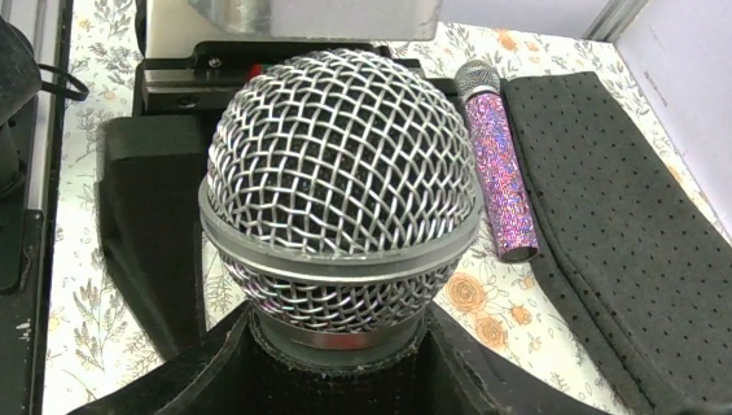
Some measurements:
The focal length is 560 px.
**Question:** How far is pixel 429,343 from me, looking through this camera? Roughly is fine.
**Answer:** 12 cm

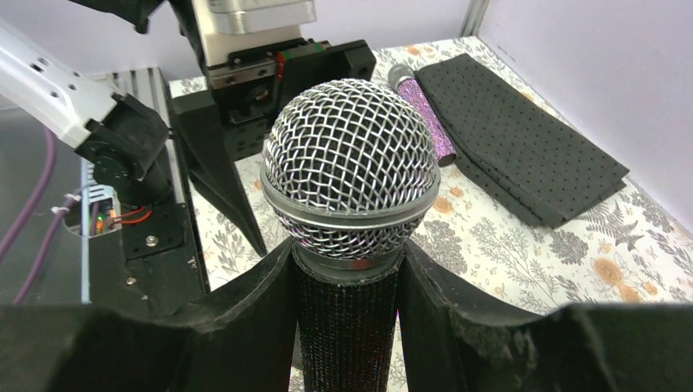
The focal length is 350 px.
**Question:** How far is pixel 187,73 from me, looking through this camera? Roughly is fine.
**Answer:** 70 cm

